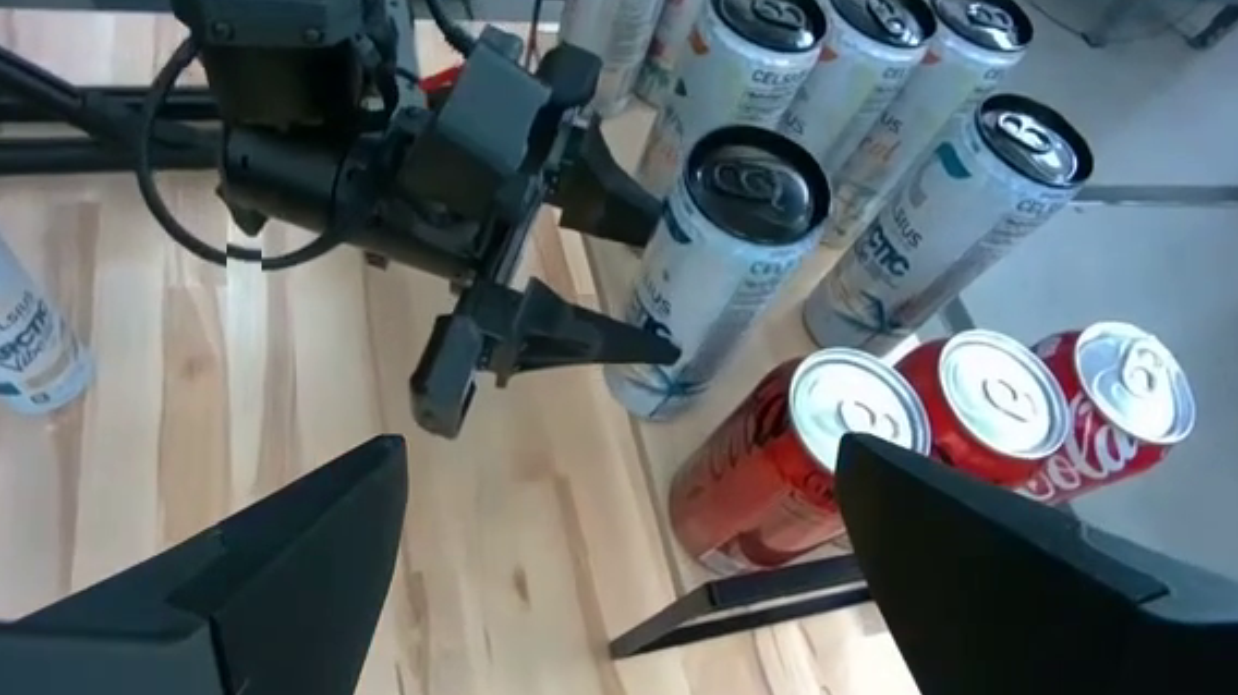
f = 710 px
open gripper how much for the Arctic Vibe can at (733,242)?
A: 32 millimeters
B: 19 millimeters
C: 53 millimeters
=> C
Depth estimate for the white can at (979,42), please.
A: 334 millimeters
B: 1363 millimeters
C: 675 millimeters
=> A
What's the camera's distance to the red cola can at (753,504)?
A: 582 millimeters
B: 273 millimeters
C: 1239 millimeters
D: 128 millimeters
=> B
